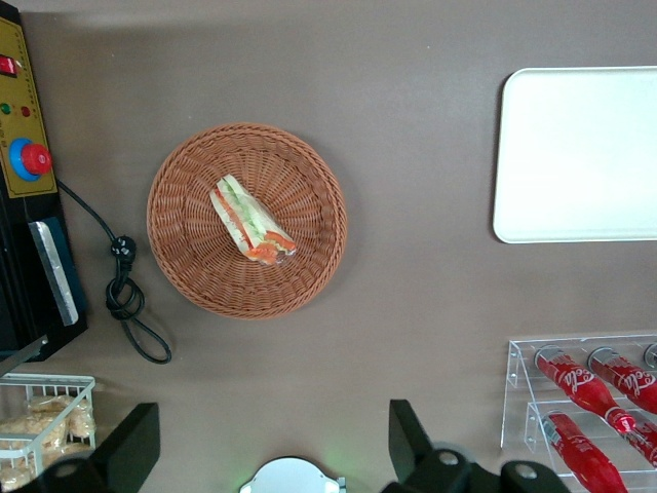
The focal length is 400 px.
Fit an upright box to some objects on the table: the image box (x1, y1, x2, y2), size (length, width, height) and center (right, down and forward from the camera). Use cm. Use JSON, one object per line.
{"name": "black power cord", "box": [56, 180, 172, 365], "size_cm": [31.1, 8.0, 4.9], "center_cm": [-32.3, 4.0, 62.5]}

